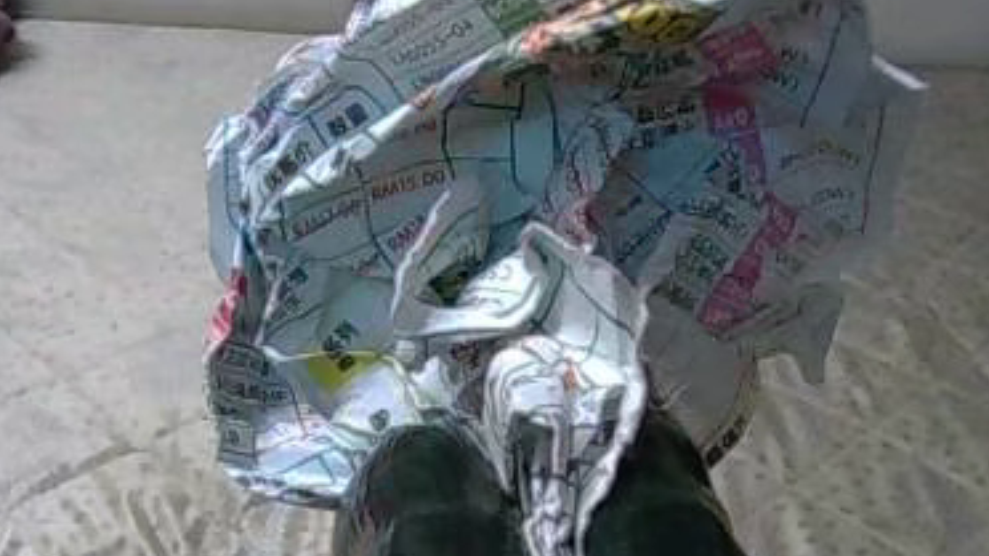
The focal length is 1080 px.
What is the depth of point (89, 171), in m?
0.95
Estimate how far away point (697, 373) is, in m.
0.13
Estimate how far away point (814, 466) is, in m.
0.69
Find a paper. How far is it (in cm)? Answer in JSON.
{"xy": [586, 158], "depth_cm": 10.8}
